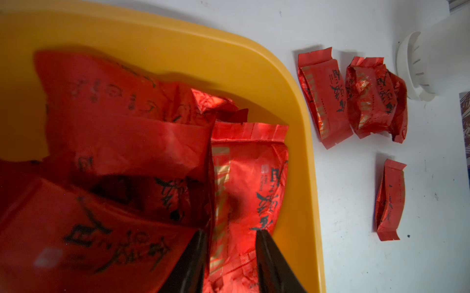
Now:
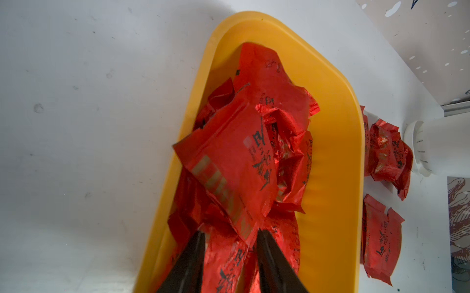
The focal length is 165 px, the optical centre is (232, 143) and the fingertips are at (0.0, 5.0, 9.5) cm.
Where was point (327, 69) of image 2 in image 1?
[215, 42]
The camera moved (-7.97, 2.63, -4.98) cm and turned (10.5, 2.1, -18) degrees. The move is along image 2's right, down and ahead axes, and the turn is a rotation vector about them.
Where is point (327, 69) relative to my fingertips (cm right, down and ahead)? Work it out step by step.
In image 1: (215, 42)
Lens distortion: small
Without the rotation = (215, 42) rotated by (-10.5, -2.1, 18) degrees = (236, 78)
Parallax in x = 236 - 327 = -91 px
Pixels from centre = 236 - 232 = 4 px
Depth = (focal length * move right - pixels from centre * move ahead) / parallax = (165 * (-7.97) - 4 * (-4.98)) / (-91) = (-1315.05 - (-19.92)) / (-91) = -1295.13 / (-91) = 14.2 cm
Right of the camera ~ 8.1 cm
Down from the camera ~ -6.0 cm
From the fingertips = (right, down, depth) - fingertips = (8.1, -6.0, 14.2) - (0.0, 5.0, 9.5) = (8.1, -11.0, 4.7) cm
Would the fingertips close on that exact spot? no
